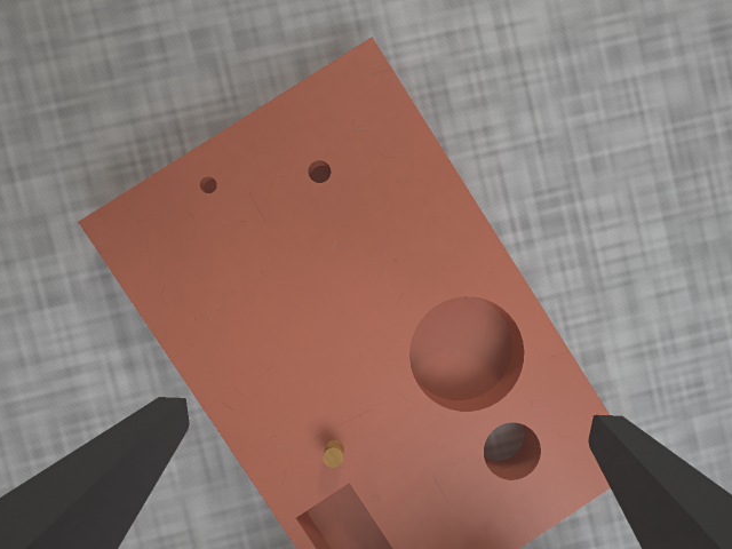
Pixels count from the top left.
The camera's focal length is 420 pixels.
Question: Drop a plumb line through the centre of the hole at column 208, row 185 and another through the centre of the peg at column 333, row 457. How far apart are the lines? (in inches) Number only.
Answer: 4.3

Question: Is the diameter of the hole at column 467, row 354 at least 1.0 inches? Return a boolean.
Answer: true

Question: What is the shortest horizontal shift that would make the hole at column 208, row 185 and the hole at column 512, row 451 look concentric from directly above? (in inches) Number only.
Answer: 6.0

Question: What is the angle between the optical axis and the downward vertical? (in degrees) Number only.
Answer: 1

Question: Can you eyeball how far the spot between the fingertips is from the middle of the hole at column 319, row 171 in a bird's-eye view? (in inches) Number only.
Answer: 3.0

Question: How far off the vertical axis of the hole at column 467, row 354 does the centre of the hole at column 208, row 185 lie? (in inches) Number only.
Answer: 4.6

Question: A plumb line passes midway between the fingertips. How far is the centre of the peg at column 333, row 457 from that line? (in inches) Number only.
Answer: 1.4

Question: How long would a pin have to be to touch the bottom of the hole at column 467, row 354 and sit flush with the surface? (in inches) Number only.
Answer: 0.5

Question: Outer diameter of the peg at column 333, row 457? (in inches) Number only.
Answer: 0.3

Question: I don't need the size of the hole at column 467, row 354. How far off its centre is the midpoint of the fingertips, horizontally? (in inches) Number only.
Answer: 1.4

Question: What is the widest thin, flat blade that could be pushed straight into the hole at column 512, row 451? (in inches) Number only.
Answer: 0.9

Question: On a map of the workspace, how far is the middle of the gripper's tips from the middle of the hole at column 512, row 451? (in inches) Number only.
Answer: 2.4

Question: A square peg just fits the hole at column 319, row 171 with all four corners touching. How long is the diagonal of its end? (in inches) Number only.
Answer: 0.3

